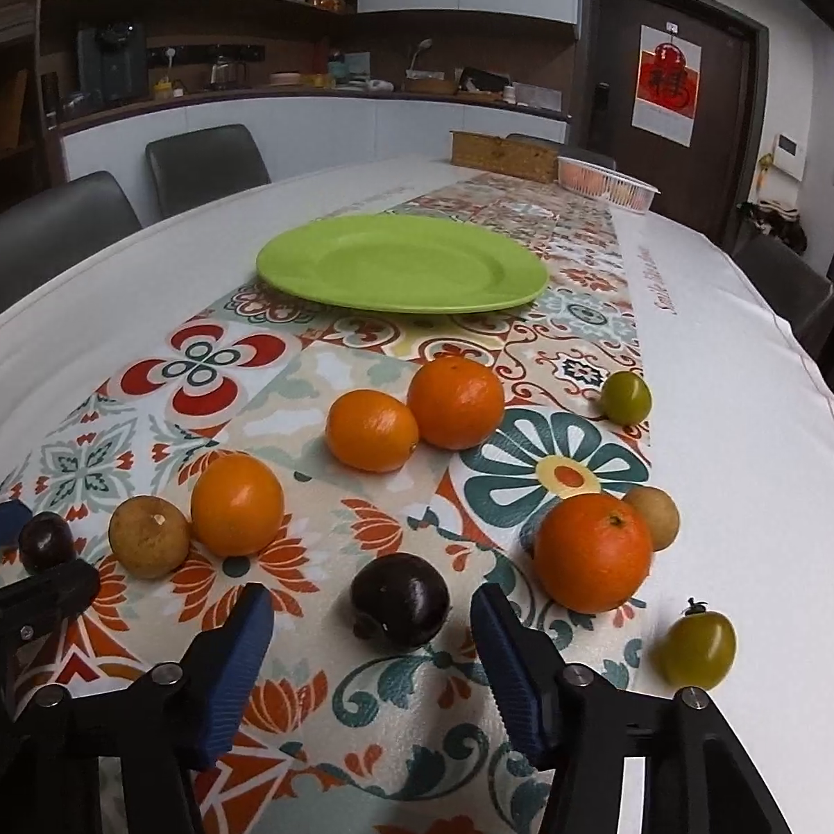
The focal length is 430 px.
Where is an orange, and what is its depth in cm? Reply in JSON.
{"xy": [456, 400], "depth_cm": 15.5}
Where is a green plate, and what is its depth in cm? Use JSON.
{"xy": [375, 262], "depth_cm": 30.7}
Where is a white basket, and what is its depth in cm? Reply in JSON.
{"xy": [591, 181], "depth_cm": 68.5}
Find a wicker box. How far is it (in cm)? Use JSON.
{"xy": [471, 149], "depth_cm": 79.9}
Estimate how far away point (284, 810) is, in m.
0.088
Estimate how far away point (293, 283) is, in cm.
24.9
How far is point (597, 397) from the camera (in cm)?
20.7
